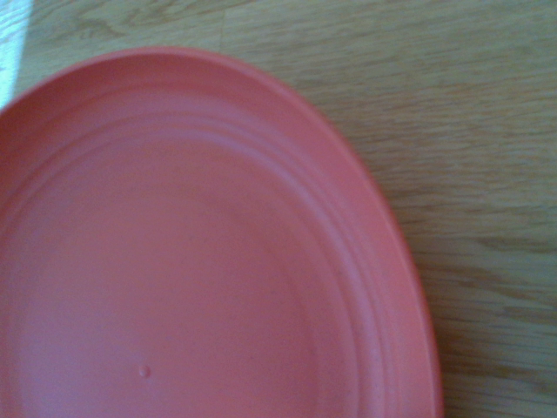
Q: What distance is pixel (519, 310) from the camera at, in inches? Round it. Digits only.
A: 5
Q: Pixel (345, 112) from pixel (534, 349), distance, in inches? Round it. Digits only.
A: 4
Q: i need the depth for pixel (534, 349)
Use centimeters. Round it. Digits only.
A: 13
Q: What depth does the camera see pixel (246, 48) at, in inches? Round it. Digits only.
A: 8
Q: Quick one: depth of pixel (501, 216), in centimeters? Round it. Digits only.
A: 15
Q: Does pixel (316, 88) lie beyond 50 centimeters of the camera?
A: No.
